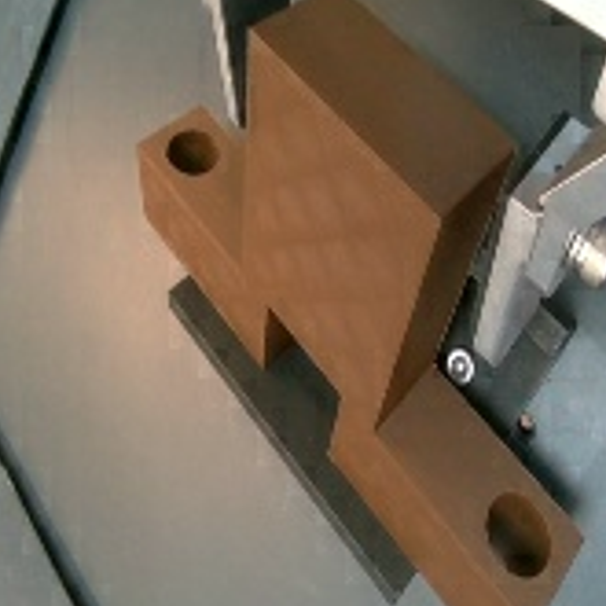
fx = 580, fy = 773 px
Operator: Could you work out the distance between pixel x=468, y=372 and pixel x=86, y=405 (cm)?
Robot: Roughly 20.0 cm.
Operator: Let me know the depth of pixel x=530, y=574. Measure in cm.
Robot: Roughly 16.1 cm.
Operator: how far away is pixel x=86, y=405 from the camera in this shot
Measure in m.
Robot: Roughly 0.301 m.
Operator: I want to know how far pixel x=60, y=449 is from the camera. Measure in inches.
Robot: Roughly 12.2 in.
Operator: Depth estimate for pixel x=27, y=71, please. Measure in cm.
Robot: Roughly 30.8 cm.
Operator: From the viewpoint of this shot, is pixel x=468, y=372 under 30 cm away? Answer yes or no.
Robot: Yes.
